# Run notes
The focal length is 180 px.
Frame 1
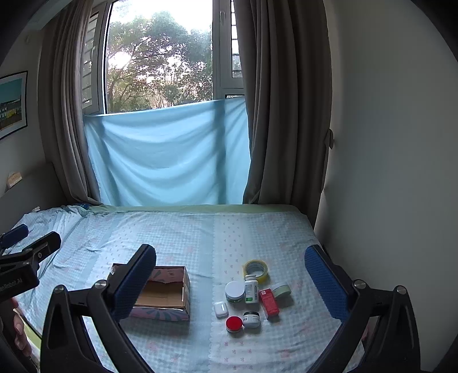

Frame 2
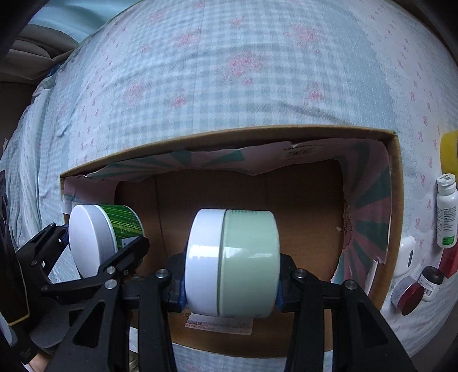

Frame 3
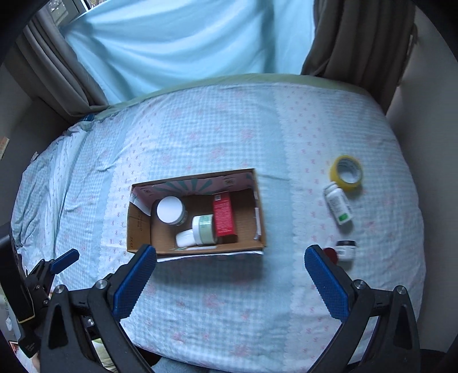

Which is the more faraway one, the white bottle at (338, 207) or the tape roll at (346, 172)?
the tape roll

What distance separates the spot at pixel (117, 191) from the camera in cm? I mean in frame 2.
21.7 cm

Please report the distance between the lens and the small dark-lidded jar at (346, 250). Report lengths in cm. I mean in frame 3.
31.3 cm

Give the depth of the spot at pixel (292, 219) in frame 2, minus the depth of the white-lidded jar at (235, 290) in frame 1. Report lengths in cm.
-36.5 cm

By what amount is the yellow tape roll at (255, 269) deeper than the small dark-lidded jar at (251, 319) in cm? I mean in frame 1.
21.6 cm

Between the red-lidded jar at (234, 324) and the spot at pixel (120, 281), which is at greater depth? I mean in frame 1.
the red-lidded jar at (234, 324)

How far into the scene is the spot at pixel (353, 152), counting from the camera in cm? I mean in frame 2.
10.3 cm

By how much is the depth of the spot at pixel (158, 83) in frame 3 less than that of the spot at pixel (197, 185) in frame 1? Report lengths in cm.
39.3 cm

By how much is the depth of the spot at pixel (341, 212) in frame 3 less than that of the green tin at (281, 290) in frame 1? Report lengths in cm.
16.8 cm

